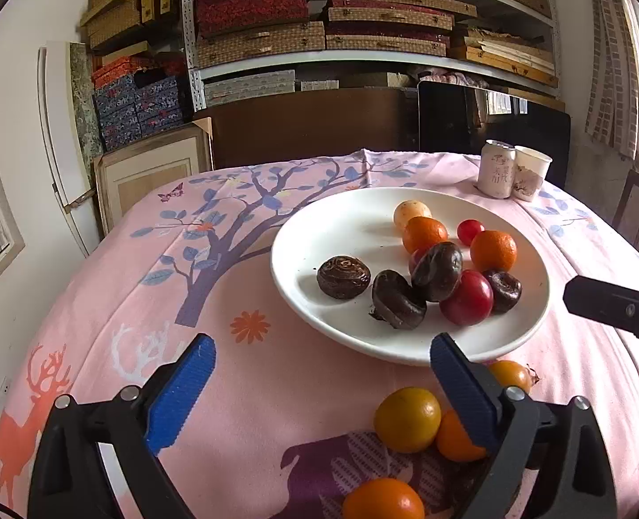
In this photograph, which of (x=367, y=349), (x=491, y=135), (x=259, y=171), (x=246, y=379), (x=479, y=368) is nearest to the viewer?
(x=479, y=368)

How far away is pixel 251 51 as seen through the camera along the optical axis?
2.718 feet

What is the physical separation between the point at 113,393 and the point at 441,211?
0.384m

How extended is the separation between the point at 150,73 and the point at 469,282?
1.563 metres

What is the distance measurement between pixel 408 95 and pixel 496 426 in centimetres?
120.5

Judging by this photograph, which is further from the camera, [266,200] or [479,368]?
[266,200]

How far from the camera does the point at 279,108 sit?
97.9 cm

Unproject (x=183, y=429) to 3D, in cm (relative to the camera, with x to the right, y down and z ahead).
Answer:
(-8.8, 11.0, 13.6)

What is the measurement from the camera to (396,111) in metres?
0.990

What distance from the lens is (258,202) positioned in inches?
15.46

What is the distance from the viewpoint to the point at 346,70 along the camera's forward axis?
1029 millimetres

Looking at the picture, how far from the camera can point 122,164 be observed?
37.60 inches

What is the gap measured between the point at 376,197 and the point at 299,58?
36.36 inches

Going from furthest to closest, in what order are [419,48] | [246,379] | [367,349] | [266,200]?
1. [419,48]
2. [266,200]
3. [246,379]
4. [367,349]

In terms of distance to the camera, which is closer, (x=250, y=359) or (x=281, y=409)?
(x=281, y=409)

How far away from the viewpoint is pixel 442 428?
111mm

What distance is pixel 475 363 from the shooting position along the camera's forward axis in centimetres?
8.2

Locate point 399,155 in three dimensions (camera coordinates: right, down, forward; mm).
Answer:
(174, -226, 547)

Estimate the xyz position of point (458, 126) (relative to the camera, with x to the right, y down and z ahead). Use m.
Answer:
(0.579, -0.557, 0.939)

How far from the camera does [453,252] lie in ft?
0.526

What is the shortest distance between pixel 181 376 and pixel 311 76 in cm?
128.1

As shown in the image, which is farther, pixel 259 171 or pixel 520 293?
pixel 259 171

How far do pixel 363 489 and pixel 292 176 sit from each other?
0.459 m
